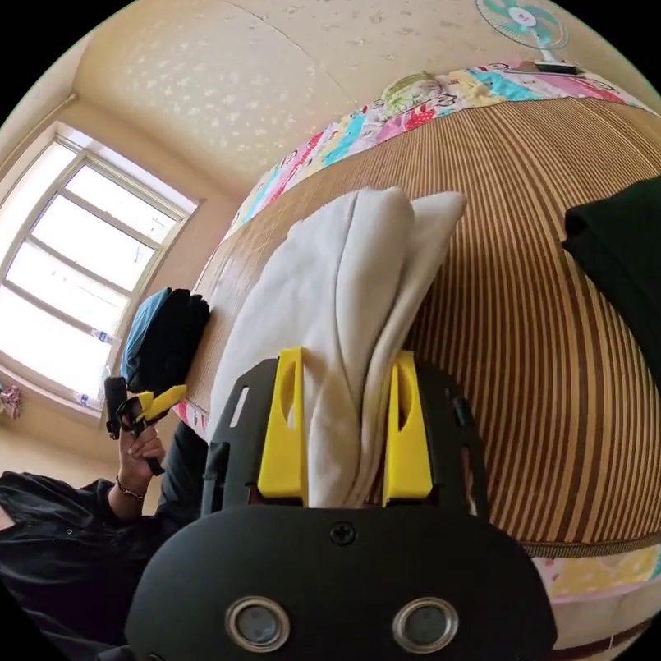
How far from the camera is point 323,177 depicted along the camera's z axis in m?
0.67

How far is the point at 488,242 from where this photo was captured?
21.7cm

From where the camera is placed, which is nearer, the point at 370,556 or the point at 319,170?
the point at 370,556

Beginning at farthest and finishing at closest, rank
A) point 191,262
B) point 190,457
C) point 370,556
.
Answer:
point 191,262 > point 190,457 > point 370,556

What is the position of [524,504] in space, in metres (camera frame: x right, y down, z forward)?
(0.139, 0.121, 0.097)

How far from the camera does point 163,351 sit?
0.65 metres

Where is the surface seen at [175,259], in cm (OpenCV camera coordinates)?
(-122.1, -58.0, 156.0)

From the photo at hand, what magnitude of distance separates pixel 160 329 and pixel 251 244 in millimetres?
435

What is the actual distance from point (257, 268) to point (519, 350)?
2.064ft

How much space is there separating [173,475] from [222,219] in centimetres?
193.5

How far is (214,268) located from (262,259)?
0.60m

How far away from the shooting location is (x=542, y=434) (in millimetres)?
113

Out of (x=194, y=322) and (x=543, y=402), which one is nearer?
(x=543, y=402)

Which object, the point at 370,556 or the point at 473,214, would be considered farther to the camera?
the point at 473,214

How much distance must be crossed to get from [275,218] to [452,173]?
0.62m

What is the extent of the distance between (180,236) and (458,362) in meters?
2.08

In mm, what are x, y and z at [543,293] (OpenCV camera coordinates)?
(195, -40, 155)

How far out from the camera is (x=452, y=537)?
35 millimetres

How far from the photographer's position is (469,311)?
20.0cm

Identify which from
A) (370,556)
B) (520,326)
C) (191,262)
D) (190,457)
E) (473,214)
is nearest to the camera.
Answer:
(370,556)

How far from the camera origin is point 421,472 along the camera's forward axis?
0.189 feet

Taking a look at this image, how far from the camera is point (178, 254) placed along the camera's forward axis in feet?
5.17

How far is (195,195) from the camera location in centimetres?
162.7
